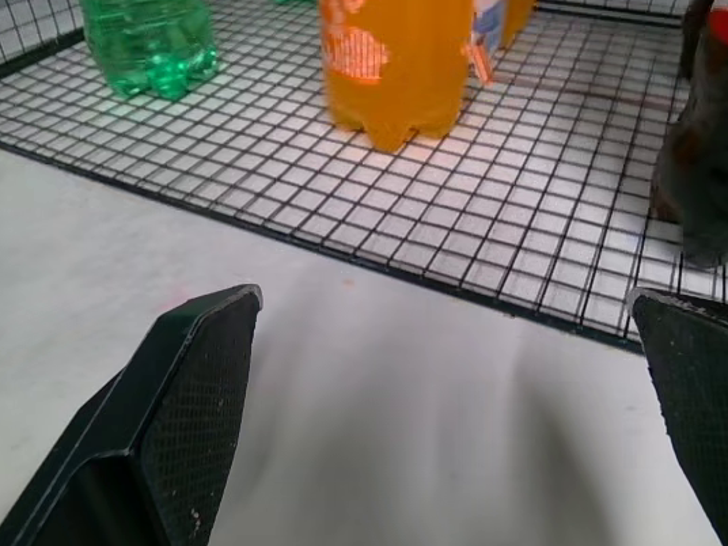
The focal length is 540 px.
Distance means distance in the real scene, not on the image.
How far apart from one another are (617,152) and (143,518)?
23.5cm

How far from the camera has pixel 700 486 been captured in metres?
0.079

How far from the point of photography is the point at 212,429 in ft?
0.256

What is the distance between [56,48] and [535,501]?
0.365 meters

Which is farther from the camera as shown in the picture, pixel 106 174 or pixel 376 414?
pixel 106 174

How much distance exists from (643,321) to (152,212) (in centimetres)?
17.6

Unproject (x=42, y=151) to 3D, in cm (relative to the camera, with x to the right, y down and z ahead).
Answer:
(-15.2, -5.8, 24.9)

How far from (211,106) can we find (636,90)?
0.722 feet

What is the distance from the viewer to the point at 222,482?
0.081 metres

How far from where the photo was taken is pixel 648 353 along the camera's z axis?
94mm

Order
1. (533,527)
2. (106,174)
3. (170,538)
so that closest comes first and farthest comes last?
(170,538) < (533,527) < (106,174)

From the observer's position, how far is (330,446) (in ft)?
0.453

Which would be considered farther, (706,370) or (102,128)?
(102,128)

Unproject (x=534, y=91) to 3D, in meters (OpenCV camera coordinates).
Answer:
(0.088, -0.094, 0.278)

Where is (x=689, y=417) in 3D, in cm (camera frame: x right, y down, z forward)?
(4.9, 2.2, 8.1)

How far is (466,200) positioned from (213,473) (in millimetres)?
158

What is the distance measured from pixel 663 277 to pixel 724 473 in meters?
0.119

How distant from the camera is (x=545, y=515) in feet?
0.406

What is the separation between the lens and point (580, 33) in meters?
0.329

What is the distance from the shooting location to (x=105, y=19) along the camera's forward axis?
0.846 feet

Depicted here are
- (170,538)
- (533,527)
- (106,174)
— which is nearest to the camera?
(170,538)

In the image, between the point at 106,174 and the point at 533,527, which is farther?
the point at 106,174

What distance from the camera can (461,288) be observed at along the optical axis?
0.175 m
